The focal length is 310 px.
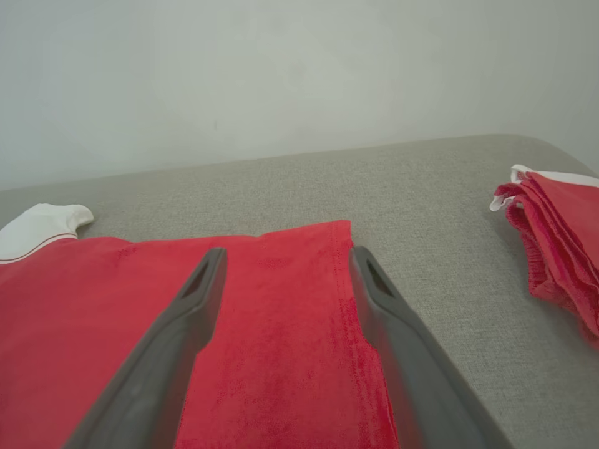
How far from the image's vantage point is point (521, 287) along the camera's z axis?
22.3 centimetres

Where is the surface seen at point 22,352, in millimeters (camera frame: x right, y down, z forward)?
(-209, 96, 214)

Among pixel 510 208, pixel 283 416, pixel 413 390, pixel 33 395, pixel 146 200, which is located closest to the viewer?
pixel 413 390

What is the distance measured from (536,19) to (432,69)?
0.510 feet

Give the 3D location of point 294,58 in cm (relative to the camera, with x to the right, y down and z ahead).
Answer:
(-0.8, -25.5, 48.7)

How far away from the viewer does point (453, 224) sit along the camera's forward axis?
0.915 ft

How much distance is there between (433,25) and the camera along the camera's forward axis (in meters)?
0.459

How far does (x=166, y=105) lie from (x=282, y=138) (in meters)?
0.204

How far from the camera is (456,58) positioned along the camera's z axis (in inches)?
19.14

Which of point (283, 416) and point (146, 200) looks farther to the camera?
point (146, 200)

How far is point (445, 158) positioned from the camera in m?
0.377

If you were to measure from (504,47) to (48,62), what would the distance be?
2.325 feet

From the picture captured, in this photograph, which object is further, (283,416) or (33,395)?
(33,395)

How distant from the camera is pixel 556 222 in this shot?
21.0 centimetres

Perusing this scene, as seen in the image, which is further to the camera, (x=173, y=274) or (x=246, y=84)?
(x=246, y=84)

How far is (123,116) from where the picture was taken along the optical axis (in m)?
0.538

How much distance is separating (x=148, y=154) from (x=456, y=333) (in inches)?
23.03

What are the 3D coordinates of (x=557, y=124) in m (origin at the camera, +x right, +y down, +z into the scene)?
(0.461, -0.179, 0.546)

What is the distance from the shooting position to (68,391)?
19.0 cm

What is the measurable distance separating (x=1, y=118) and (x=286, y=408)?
707mm

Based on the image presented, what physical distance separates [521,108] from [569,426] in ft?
1.762

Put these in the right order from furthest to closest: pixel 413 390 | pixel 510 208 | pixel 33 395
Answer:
pixel 510 208
pixel 33 395
pixel 413 390

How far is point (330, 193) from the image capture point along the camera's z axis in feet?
1.098
